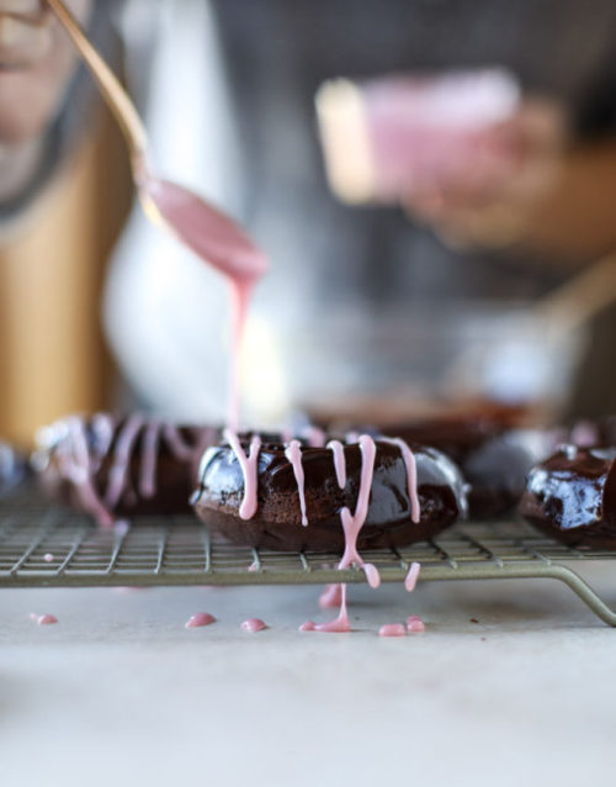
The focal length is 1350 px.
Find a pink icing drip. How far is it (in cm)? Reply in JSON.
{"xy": [360, 513], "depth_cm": 38.7}
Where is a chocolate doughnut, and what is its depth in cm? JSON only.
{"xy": [327, 494], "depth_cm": 38.9}
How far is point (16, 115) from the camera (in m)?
0.516
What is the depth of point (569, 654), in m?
0.364
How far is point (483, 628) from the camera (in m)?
0.385
